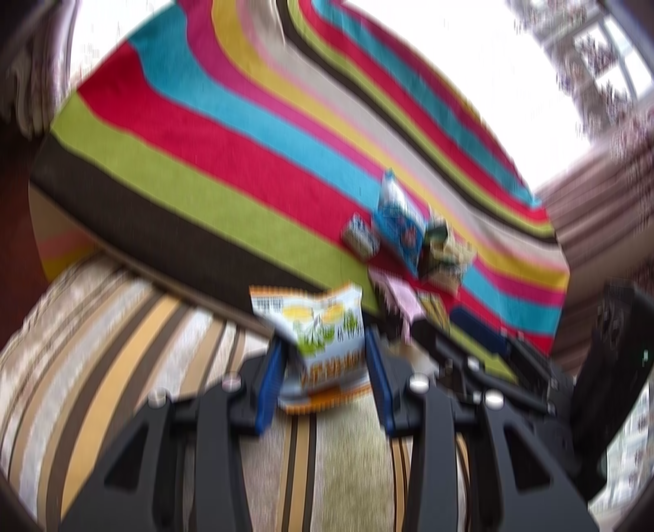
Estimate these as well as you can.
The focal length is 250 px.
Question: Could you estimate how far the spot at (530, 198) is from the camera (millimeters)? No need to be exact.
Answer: 561 mm

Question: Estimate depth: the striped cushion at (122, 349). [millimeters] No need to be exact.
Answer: 83 mm

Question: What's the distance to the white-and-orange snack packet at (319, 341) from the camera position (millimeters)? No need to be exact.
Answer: 105 mm

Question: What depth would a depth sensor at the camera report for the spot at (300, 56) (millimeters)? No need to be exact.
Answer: 302 mm

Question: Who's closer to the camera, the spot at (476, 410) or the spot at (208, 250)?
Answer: the spot at (476, 410)

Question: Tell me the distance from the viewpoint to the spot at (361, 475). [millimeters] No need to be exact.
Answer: 95 mm

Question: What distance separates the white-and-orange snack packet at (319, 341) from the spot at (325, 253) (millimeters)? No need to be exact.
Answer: 109 mm

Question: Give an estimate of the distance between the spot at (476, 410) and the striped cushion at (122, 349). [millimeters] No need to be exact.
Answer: 146 mm

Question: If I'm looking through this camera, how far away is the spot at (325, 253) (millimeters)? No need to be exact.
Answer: 206 mm

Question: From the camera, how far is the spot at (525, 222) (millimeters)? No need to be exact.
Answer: 511 mm

